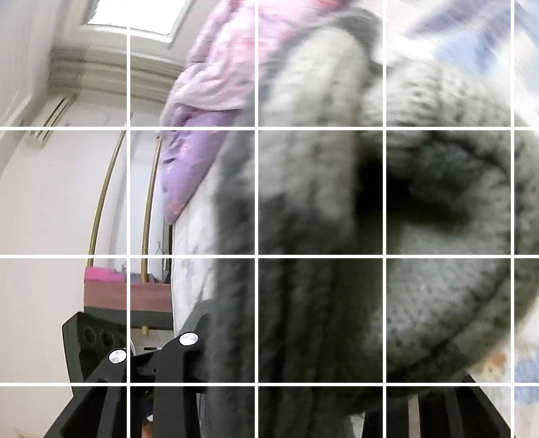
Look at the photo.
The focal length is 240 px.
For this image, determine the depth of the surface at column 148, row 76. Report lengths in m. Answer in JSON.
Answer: {"result_m": 2.52}
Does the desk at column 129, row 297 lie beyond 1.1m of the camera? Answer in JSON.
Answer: {"result": true}
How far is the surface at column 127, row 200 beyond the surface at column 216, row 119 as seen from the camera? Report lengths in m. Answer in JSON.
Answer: {"result_m": 1.51}
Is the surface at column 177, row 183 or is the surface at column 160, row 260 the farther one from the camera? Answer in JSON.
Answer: {"result": "surface at column 160, row 260"}
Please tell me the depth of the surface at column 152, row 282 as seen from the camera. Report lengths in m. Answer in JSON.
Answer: {"result_m": 1.70}
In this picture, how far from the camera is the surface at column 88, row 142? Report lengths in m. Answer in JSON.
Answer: {"result_m": 2.29}
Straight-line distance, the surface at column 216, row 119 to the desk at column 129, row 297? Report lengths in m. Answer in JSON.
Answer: {"result_m": 1.45}
